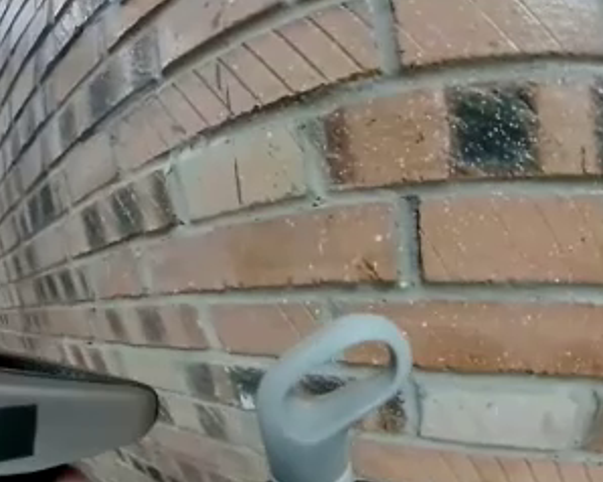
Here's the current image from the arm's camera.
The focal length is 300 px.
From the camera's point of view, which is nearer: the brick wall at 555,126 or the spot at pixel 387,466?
That's the brick wall at 555,126.
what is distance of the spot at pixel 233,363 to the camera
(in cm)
25.8cm.
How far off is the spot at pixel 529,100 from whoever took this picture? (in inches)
It's about 5.3in away.
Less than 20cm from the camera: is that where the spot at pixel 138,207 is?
no
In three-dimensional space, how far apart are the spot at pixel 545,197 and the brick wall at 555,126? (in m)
Looks like 0.037m.
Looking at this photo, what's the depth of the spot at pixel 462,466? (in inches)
Its depth is about 6.7in.
